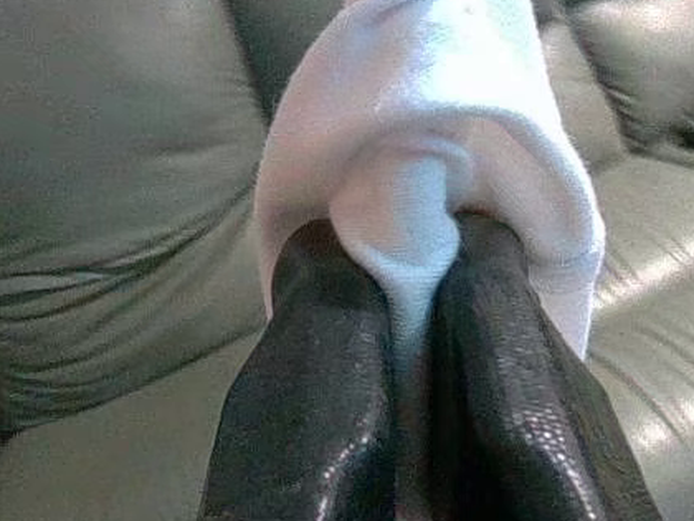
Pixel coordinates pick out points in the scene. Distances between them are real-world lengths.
Input: If I drew a straight line from the spot at (484,121) to the spot at (2,424), how long would it be?
Output: 37 inches
Input: depth from camera for the spot at (2,424)
Output: 35 inches
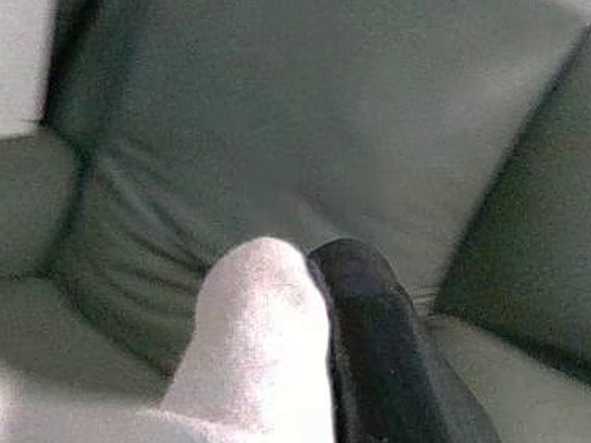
Input: If I drew a straight line from the spot at (38,284) to the spot at (568,393), how long would it be?
Output: 26 inches
Input: depth from camera for the spot at (353,120)
Output: 28 inches
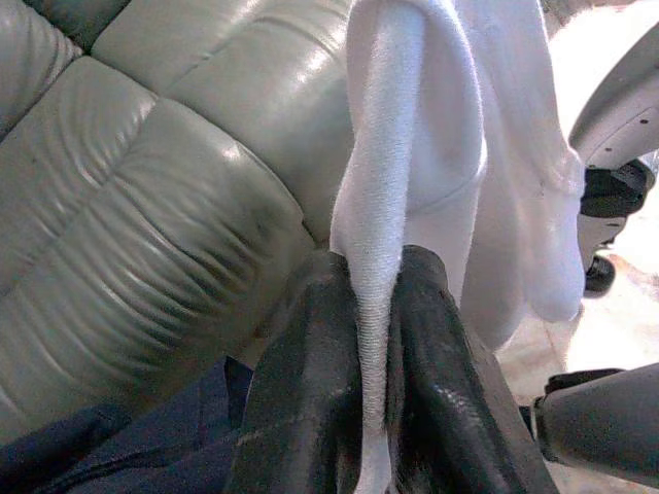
Input: If I drew a straight line from the spot at (223,32) to the spot at (206,172), how long would it be?
Output: 10 inches
Input: depth from camera for the spot at (24,234)
Output: 22 inches
